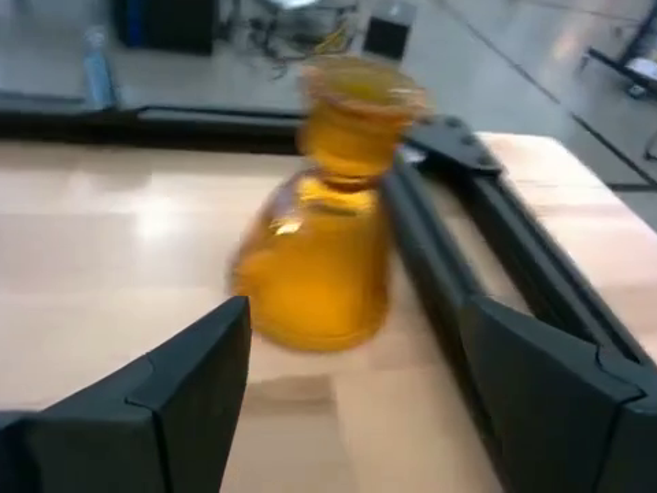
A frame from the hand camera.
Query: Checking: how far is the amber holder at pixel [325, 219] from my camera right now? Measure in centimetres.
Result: 15.2 cm
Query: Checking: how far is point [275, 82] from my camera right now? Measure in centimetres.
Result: 223.4 cm
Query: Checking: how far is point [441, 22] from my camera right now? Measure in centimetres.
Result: 355.5 cm
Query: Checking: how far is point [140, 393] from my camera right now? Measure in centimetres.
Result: 6.1 cm
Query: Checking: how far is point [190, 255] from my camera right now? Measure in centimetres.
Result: 18.8 cm
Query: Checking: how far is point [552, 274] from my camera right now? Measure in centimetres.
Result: 19.7 cm
